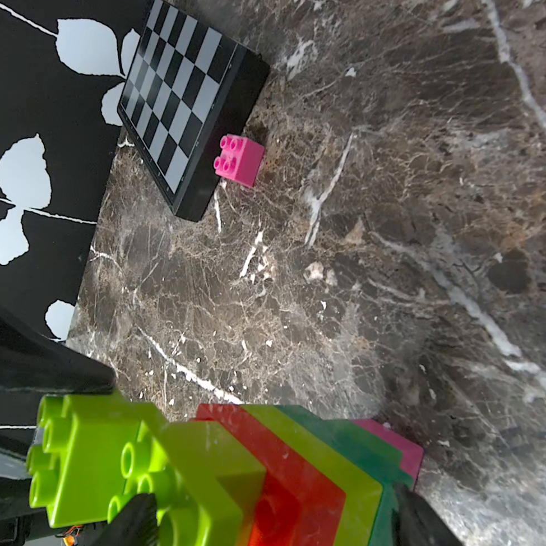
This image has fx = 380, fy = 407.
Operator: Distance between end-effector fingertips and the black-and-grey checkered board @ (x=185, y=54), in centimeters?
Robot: The gap is 39.7 cm.
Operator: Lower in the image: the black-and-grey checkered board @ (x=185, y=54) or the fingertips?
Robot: The fingertips are lower in the image.
